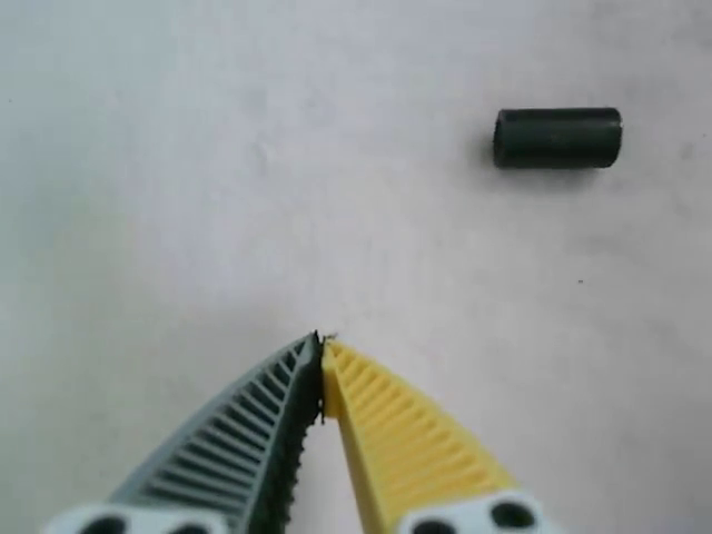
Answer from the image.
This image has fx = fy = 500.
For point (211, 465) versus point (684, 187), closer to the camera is point (211, 465).
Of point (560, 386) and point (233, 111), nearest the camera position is point (560, 386).
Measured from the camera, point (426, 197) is 172 millimeters away.
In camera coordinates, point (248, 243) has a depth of 180 millimeters.
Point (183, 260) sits 182 millimeters from the camera.
